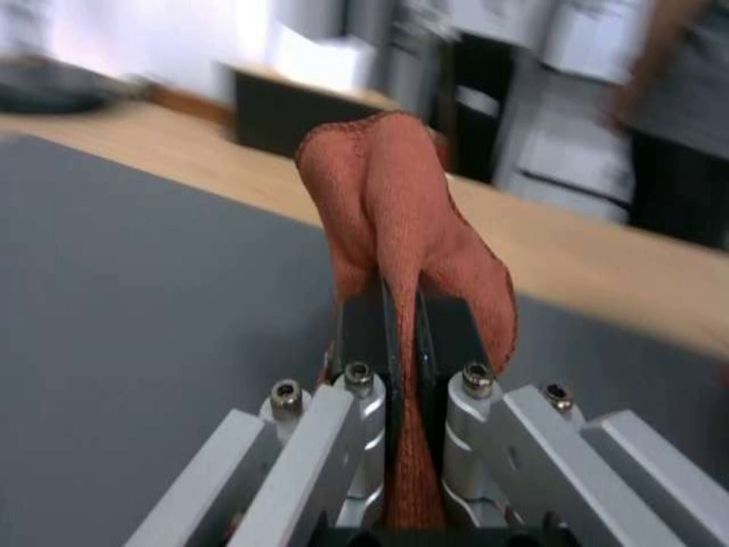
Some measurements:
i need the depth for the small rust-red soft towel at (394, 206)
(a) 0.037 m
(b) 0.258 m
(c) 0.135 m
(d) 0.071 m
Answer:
c
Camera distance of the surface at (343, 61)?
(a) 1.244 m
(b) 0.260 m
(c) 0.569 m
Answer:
c
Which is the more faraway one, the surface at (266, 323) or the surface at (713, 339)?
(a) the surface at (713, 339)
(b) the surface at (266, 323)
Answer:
a
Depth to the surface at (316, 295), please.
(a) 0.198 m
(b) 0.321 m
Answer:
b
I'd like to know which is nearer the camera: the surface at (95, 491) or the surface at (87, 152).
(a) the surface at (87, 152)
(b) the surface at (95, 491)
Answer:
b
